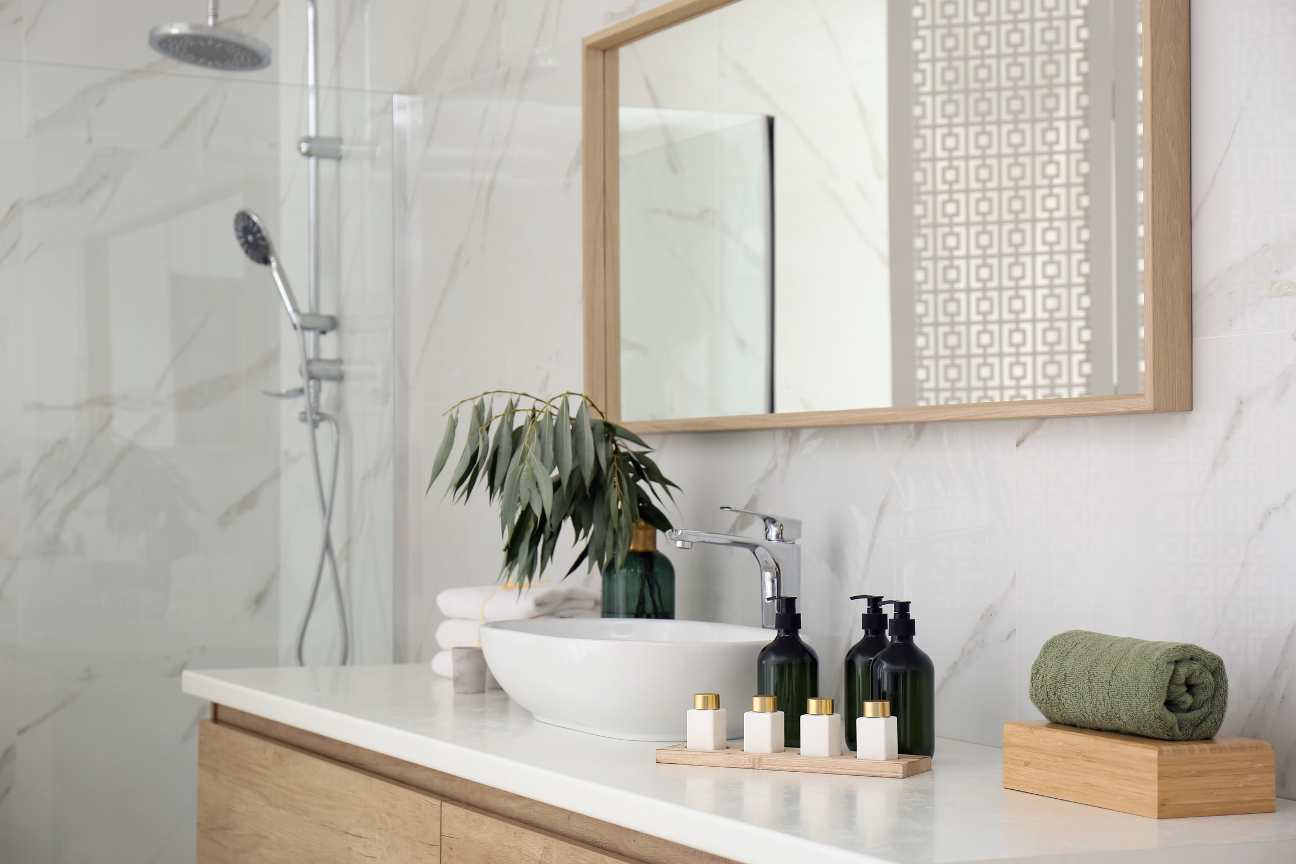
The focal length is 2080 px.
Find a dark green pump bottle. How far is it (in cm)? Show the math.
Location: (907, 684)
Opposite edges: (892, 600), (919, 755)
Size in the image = sqrt((919 - 892)^2 + (755 - 600)^2) = 157 px
Real size ≈ 18.3 cm
Depth = focal length * real size / size in the image = 2080 * 18.3 / 157 = 242.4 cm
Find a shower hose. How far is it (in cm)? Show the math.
Location: (325, 507)
Opposite edges: (300, 328), (343, 665)
Size in the image = sqrt((343 - 300)^2 + (665 - 328)^2) = 340 px
Real size ≈ 64.3 cm
Depth = focal length * real size / size in the image = 2080 * 64.3 / 340 = 393.4 cm
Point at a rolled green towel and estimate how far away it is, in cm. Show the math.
Location: (1129, 687)
Opposite edges: (1030, 671), (1228, 700)
Size in the image = sqrt((1228 - 1030)^2 + (700 - 671)^2) = 200 px
Real size ≈ 20.6 cm
Depth = focal length * real size / size in the image = 2080 * 20.6 / 200 = 214.2 cm
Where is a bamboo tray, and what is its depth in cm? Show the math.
Location: (795, 762)
Opposite edges: (657, 754), (930, 767)
Size in the image = sqrt((930 - 657)^2 + (767 - 754)^2) = 273 px
Real size ≈ 30.5 cm
Depth = focal length * real size / size in the image = 2080 * 30.5 / 273 = 232.4 cm
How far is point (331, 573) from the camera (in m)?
3.948
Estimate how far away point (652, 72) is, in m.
3.222
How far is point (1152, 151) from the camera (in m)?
2.406
